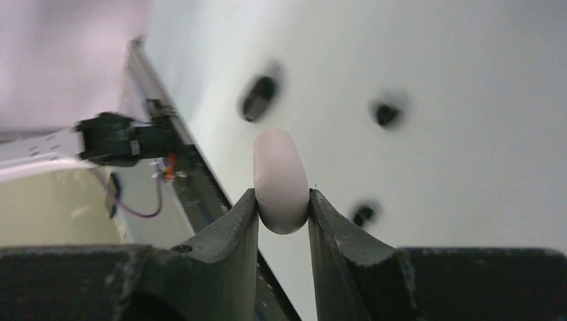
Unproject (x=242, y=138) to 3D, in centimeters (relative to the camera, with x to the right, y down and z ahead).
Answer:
(-6.3, -3.3, 41.7)

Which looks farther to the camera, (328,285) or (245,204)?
(245,204)

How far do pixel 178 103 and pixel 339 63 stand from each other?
36.7 cm

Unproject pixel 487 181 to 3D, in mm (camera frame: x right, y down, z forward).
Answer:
(149, 15, 210)

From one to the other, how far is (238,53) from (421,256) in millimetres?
416

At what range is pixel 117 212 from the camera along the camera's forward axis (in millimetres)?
913

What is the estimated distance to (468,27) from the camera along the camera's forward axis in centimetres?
21.0

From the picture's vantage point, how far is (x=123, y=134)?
47.7cm

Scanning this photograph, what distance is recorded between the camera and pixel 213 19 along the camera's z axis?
0.442 metres

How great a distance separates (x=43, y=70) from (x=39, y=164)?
1.095 ft

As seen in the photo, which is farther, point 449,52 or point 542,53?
point 449,52

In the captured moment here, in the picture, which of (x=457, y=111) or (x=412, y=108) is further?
(x=412, y=108)

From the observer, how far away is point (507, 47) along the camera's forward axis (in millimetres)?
196

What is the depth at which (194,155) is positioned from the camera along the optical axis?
0.516m

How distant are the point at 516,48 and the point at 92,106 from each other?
35.01 inches

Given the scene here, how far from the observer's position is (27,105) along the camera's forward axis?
67.5cm

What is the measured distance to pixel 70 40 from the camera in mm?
625
